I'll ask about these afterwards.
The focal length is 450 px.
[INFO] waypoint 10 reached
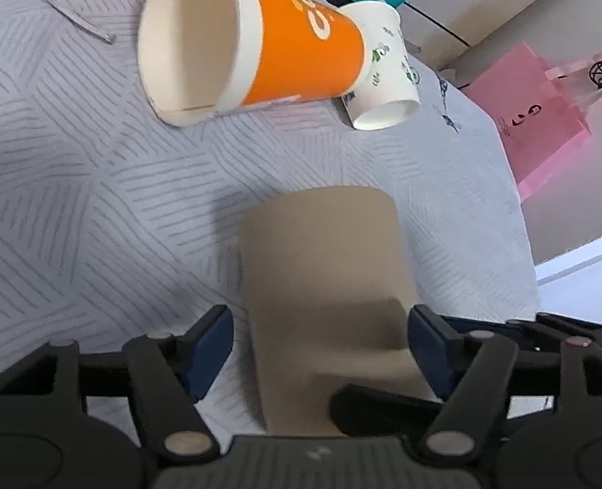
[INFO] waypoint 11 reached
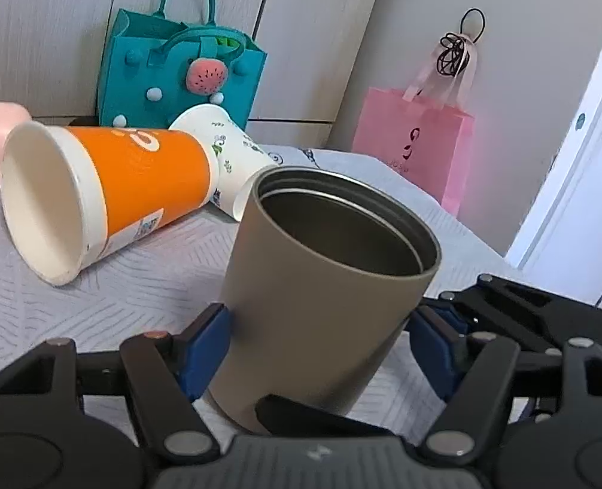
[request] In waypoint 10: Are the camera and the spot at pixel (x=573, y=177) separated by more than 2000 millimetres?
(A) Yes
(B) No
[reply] B
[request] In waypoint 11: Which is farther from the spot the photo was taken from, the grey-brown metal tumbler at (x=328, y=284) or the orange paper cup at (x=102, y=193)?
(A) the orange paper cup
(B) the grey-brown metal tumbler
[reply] A
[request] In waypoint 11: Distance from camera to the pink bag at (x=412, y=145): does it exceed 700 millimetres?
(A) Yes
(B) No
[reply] A
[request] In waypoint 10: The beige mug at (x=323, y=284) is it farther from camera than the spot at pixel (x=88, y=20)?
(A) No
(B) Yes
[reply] A
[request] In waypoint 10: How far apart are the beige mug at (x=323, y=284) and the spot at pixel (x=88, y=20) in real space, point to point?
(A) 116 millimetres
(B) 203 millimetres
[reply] B
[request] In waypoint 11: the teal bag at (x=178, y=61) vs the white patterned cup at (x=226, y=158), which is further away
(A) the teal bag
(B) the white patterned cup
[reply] A
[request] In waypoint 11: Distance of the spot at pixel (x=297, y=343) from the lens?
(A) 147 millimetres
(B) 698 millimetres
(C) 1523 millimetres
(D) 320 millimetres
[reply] A
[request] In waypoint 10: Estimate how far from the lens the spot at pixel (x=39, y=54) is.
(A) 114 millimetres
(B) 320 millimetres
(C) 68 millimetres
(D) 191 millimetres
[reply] D
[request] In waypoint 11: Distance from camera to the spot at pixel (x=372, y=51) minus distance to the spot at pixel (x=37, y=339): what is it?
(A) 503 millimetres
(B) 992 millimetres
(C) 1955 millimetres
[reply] B
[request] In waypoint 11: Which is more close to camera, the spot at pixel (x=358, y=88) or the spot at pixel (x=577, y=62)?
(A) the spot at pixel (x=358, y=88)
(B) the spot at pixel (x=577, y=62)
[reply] B
